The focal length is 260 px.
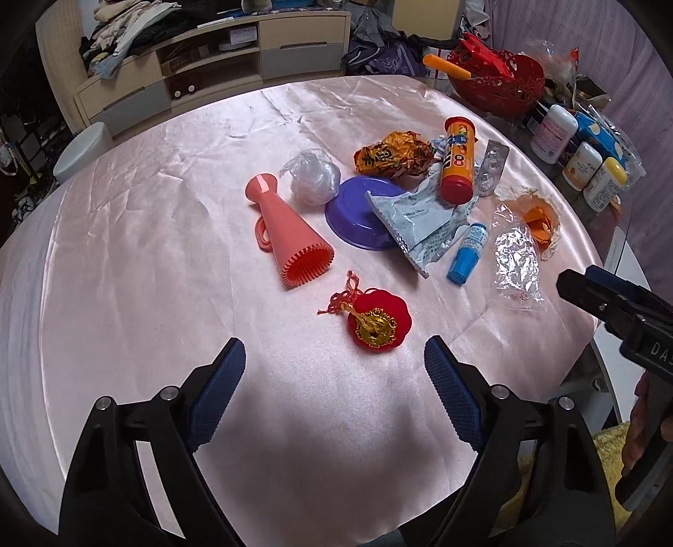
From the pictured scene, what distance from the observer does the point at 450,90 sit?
1.330 ft

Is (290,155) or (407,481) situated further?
(290,155)

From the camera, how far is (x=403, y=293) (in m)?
0.181

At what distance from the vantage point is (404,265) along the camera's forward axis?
19.3 centimetres

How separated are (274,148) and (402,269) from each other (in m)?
0.187

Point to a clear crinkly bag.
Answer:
(520, 263)

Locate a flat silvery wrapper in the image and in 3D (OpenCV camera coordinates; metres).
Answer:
(414, 223), at (0.054, -0.033, 0.172)

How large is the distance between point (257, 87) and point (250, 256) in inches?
55.84

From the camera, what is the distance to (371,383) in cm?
15.0

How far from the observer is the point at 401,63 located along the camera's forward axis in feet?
3.641

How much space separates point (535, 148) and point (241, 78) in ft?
4.743

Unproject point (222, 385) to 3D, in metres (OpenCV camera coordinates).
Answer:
(-0.043, 0.043, 0.085)

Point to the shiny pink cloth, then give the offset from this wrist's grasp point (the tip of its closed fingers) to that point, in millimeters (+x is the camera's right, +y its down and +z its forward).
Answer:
(168,219), offset (-156, -83, 71)

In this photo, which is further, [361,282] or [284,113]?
[284,113]

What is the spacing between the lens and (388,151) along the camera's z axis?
203 mm

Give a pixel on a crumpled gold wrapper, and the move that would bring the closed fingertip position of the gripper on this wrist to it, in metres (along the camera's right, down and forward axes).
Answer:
(391,154), offset (0.048, -0.135, 0.073)

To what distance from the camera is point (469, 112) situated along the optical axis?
315 millimetres

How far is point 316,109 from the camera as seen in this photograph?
303mm

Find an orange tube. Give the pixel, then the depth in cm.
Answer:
(457, 160), 18.2 cm

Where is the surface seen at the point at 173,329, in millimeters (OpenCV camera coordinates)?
(-116, 42, 156)

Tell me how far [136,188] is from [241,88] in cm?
127.3

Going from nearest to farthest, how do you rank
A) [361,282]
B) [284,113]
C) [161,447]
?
[161,447] < [361,282] < [284,113]

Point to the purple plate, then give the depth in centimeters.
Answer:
[349,198], 20.4 centimeters
